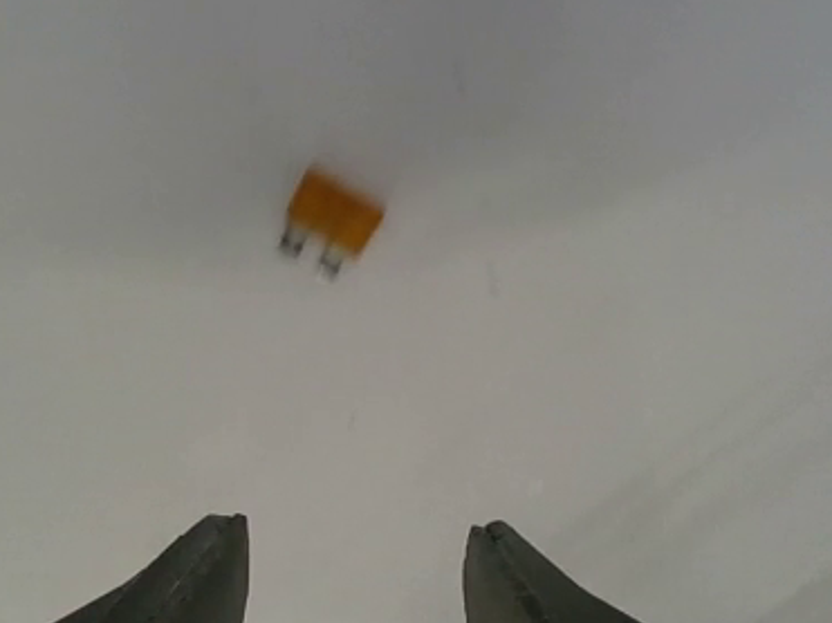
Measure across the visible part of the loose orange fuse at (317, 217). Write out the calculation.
True size: about 1.9 cm
Opposite edges: (291, 202), (366, 246)
Size in pixels = sqrt((366 - 291)^2 + (246 - 202)^2) = 87 px
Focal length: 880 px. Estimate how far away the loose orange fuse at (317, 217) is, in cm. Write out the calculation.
Distance from the camera = focal length * true size / size in pixels = 880 * 1.9 / 87 = 19.2 cm
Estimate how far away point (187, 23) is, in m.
0.175
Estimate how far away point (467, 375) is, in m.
0.202
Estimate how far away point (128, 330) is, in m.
0.192
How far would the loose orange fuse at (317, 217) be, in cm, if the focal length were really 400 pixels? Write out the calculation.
Distance from the camera = focal length * true size / size in pixels = 400 * 1.9 / 87 = 8.7 cm
